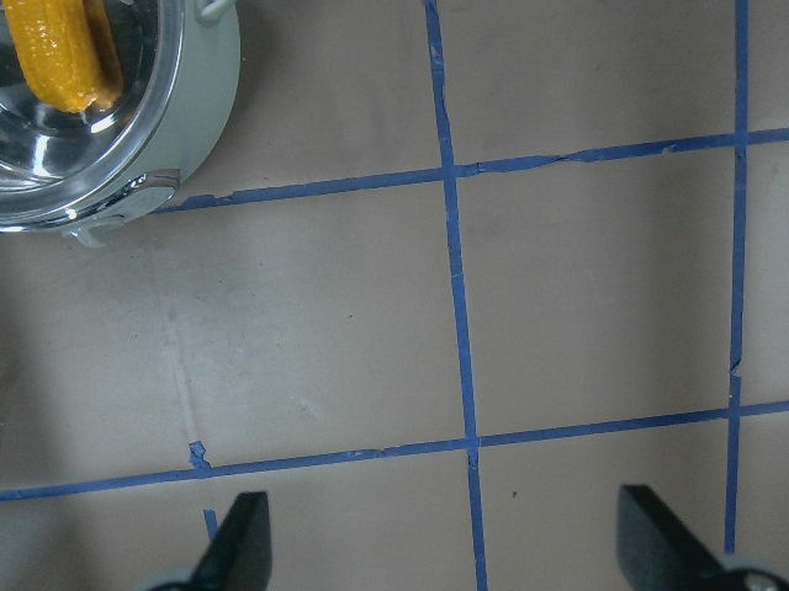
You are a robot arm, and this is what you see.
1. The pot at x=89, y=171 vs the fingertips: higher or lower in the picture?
higher
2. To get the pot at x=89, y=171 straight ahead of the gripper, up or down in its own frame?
up
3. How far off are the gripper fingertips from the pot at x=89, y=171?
approx. 0.277 meters
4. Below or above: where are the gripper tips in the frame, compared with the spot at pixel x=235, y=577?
above
